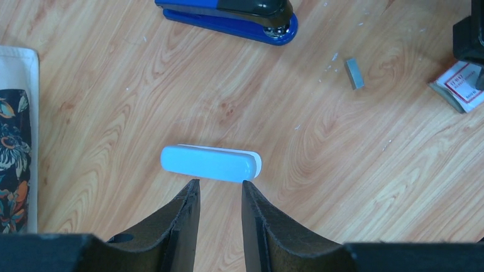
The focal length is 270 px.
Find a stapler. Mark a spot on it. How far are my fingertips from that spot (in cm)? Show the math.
Where the fingertips would meet: pixel (219, 185), depth ≈ 14.9 cm
Stapler: pixel (259, 20), depth ≈ 24.4 cm
Forward = object depth - fingertip depth = 24.4 - 14.9 = 9.5 cm
Right of the fingertips ≈ 3.5 cm
Down from the fingertips ≈ -13.7 cm
Total distance = √(forward² + right² + down²) = √(9.5² + 3.5² + (-13.7)²) = 17.0 cm
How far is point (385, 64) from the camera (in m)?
0.262
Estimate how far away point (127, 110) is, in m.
0.343
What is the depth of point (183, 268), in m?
0.082
